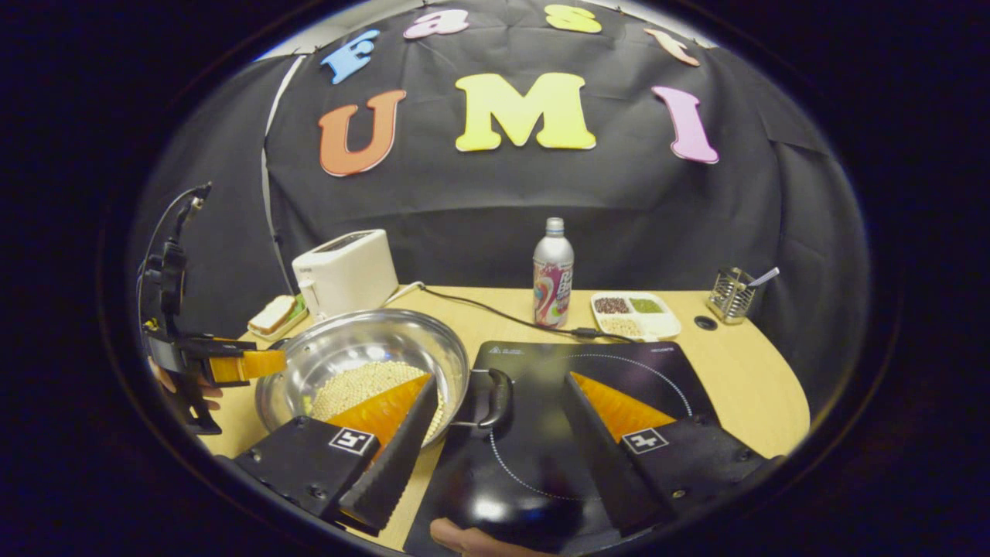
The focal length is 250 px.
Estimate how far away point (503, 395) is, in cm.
20.4
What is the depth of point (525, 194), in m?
0.579
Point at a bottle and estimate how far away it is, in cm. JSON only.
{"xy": [554, 252], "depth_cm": 36.3}
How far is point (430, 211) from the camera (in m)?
0.615
